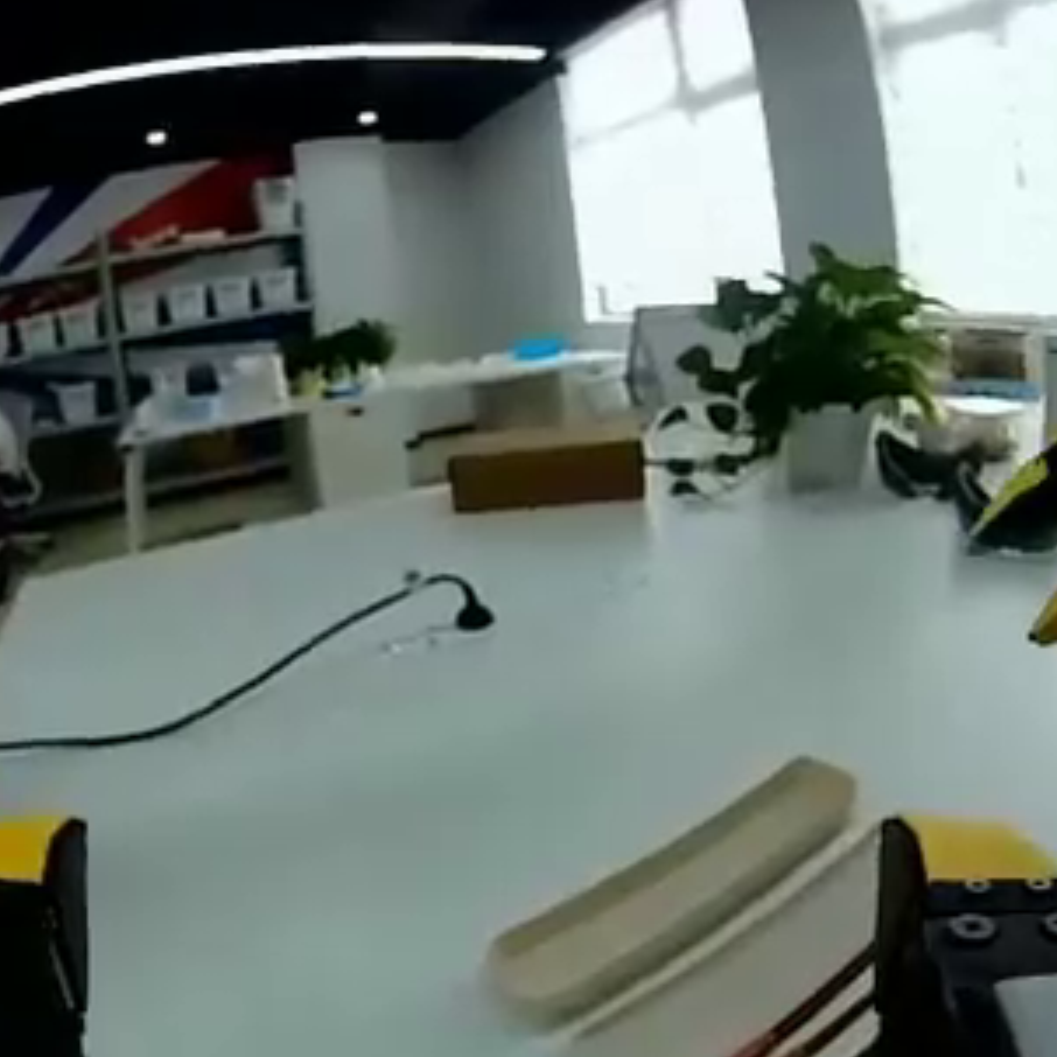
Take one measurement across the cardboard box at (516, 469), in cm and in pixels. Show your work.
Real span ≈ 29.6 cm
Edges: (448, 475), (640, 459)
Apparent span = √((640 - 448)² + (475 - 459)²) = 193 px
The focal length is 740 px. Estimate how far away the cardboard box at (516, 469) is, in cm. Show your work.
Distance from the camera = focal length · real span / apparent span = 740 · 29.6 / 193 = 113.5 cm
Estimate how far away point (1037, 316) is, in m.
2.124
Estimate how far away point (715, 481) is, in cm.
114.5
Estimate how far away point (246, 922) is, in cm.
35.9
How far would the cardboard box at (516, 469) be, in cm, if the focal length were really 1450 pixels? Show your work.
Distance from the camera = focal length · real span / apparent span = 1450 · 29.6 / 193 = 222.4 cm
